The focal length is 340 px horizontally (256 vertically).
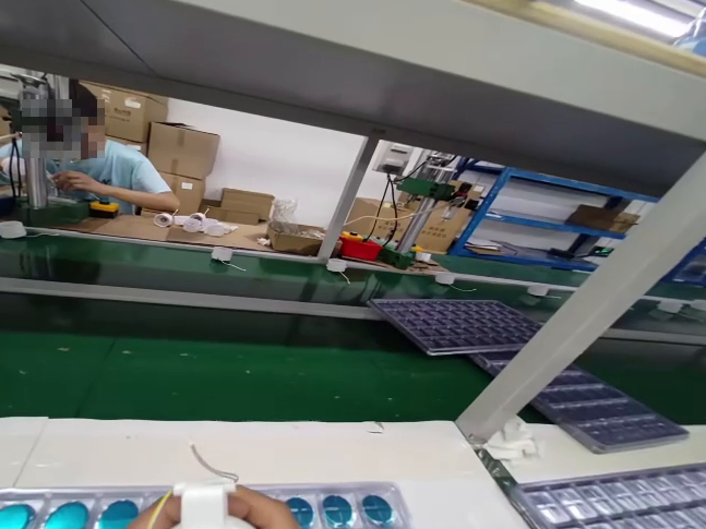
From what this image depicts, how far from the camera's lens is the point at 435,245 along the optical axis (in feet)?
11.097

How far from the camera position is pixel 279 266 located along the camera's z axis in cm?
104.9

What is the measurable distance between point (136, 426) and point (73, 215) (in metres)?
0.875

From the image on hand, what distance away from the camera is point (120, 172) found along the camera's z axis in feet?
3.606

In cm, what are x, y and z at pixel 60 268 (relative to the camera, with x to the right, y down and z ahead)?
(-91.9, 1.5, 90.5)

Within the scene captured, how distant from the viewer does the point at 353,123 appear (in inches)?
31.71

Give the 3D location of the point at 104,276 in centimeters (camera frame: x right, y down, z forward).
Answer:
(-105.2, 6.6, 126.2)

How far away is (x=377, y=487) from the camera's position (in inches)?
13.38

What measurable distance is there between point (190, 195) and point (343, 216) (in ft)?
5.706

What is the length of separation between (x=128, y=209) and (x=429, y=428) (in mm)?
1329

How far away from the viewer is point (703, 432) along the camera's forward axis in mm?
663

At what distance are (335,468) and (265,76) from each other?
0.805 meters

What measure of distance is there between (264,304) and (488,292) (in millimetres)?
792

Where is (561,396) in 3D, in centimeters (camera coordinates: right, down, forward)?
(31.7, 27.9, 63.3)

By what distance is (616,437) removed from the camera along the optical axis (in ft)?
1.869

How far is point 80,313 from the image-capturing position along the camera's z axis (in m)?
0.947

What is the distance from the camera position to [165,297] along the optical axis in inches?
26.44
